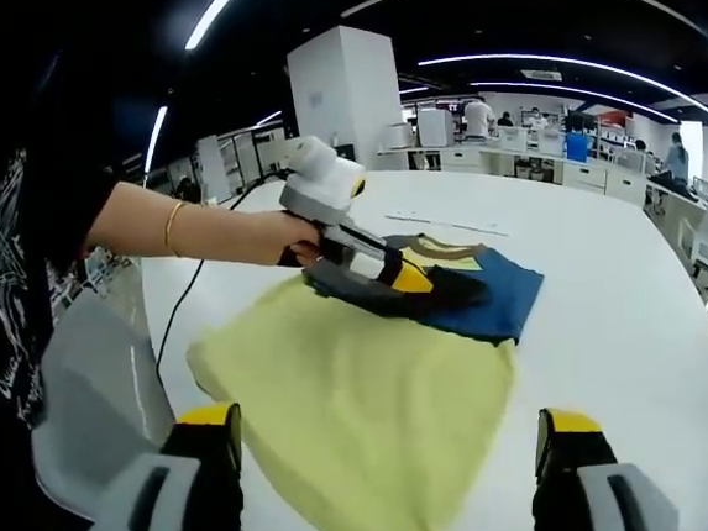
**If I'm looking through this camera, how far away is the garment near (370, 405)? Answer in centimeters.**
20.0 cm

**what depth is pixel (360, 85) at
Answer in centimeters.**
249.5 cm

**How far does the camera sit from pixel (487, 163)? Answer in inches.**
84.5 in

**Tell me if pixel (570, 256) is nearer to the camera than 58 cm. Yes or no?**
Yes

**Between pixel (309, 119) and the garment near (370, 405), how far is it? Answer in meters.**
3.436 m

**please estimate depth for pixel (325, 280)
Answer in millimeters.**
388 mm

